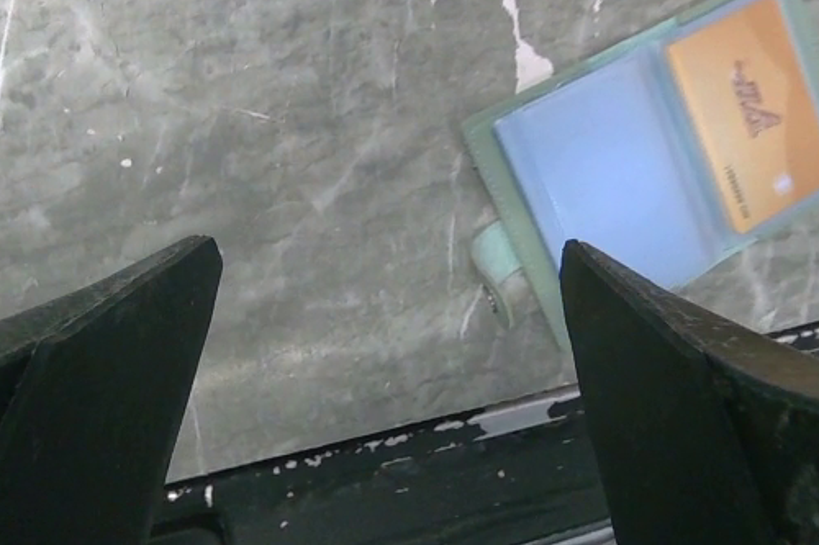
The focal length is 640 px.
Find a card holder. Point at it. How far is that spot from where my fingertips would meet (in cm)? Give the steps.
Where the fingertips would meet: at (418, 260), depth ≈ 14.9 cm
Card holder: at (603, 177), depth ≈ 25.1 cm
Forward = object depth − fingertip depth = 25.1 − 14.9 = 10.2 cm
Right of the fingertips ≈ 7.3 cm
Down from the fingertips ≈ -1.9 cm
Distance = √(forward² + right² + down²) = √(10.2² + 7.3² + (-1.9)²) = 12.7 cm
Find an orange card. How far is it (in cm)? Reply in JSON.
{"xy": [751, 110], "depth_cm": 26.4}
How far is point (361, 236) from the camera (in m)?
0.242
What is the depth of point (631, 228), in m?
0.256
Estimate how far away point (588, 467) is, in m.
0.268
